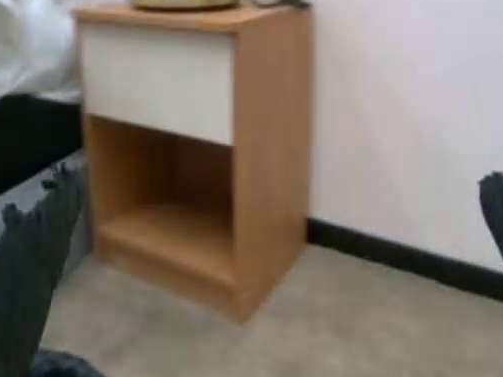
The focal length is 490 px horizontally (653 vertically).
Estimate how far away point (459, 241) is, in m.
1.027
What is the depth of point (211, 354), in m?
0.894
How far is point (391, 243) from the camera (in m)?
1.105
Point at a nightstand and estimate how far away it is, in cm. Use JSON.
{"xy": [194, 97], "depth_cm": 88.5}
